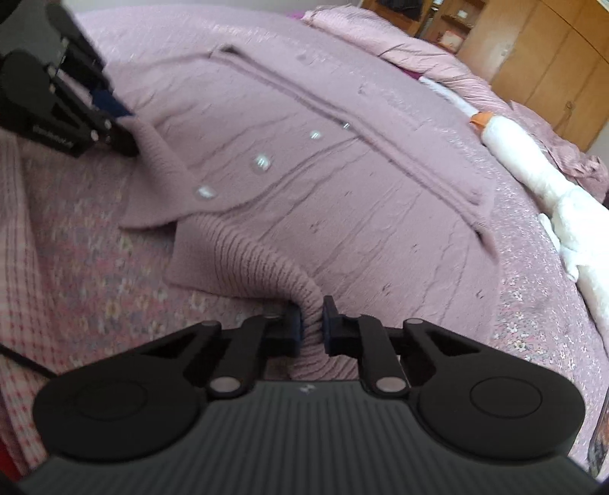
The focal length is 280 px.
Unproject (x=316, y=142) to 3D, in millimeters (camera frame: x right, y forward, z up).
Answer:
(6, 250, 86)

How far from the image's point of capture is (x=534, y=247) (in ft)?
1.077

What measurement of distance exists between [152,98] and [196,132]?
7.3cm

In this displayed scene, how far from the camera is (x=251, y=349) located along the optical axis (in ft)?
0.237

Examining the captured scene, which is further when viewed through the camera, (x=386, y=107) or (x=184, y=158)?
(x=386, y=107)

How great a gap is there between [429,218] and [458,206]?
6.3cm

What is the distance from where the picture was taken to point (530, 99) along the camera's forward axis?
5.769 feet

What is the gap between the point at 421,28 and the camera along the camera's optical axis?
2.317 meters

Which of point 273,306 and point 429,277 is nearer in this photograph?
point 273,306

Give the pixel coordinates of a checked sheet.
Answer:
[15, 229]

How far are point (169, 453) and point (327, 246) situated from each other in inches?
6.08

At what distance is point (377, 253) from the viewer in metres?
0.191

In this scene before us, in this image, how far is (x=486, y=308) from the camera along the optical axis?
0.189m

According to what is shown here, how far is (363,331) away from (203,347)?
4.9 centimetres

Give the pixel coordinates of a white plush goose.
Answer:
(533,171)

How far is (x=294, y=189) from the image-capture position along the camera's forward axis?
20.1 centimetres

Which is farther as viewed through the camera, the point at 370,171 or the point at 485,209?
the point at 485,209

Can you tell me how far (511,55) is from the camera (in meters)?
1.654

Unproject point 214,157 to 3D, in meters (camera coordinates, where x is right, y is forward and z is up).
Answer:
(-0.070, 0.197, 0.059)

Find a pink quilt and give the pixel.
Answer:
(419, 50)
